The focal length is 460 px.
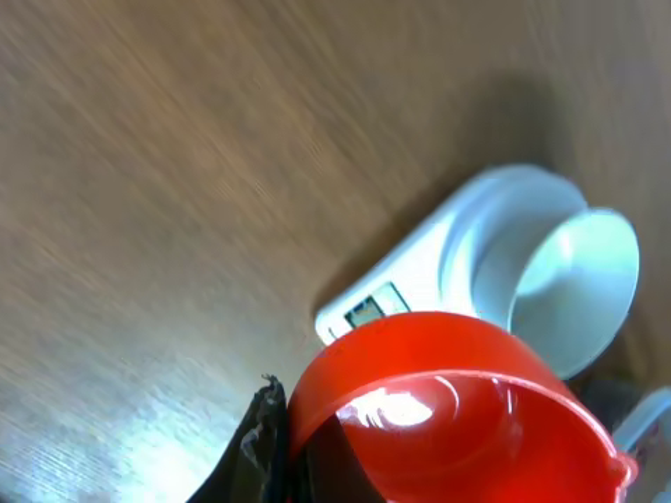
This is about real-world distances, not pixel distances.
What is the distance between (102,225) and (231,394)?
0.477ft

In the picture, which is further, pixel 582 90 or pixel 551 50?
pixel 582 90

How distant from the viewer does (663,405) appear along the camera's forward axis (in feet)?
1.44

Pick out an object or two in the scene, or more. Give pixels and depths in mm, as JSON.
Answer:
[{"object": "red plastic scoop", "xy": [441, 405], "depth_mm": 104}]

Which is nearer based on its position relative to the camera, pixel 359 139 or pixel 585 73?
pixel 359 139

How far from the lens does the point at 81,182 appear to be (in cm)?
23.5

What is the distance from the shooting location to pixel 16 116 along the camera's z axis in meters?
0.21

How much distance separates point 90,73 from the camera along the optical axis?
0.22 m

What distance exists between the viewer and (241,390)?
12.43 inches

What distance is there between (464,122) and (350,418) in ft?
0.94

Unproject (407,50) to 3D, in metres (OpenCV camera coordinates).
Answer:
(0.047, -0.132, 0.301)

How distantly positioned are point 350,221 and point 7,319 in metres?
0.22

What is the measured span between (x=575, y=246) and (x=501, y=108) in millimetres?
117

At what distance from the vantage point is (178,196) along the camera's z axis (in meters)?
0.26

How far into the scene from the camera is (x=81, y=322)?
255mm

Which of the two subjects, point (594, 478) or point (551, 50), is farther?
point (551, 50)

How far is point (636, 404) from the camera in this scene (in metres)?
0.45

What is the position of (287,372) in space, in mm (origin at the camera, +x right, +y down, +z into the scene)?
(-36, 88, 329)
